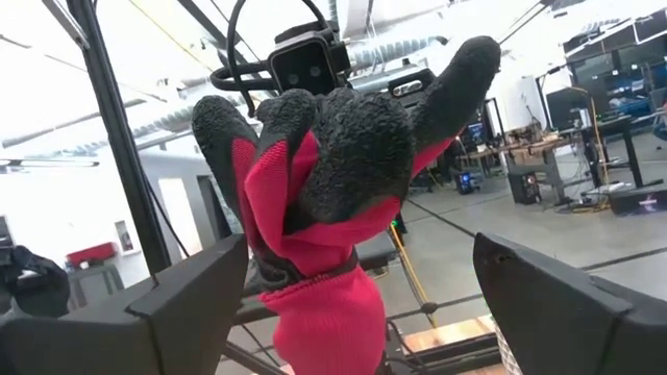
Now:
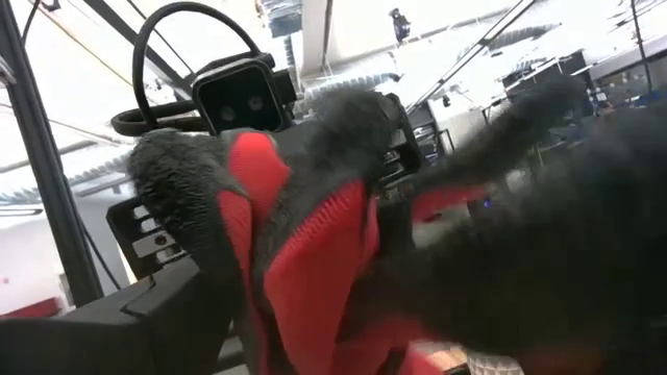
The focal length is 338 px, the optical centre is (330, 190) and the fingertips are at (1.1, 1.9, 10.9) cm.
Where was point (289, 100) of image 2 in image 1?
[343, 68]
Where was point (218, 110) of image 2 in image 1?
[286, 76]
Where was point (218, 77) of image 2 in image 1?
[287, 50]
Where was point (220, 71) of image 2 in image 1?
[289, 45]
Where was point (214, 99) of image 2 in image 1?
[283, 67]
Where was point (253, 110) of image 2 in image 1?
[313, 77]
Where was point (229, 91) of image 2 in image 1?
[295, 61]
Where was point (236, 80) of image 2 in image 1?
[300, 52]
